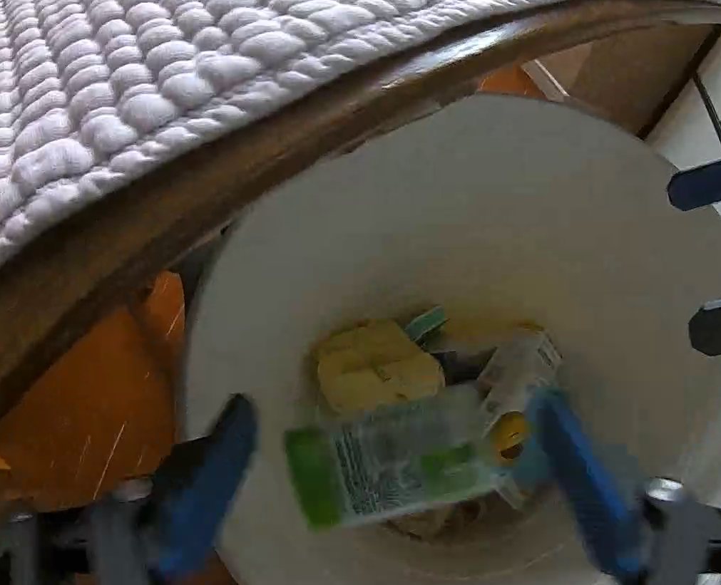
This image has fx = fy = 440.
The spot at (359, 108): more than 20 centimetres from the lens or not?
no

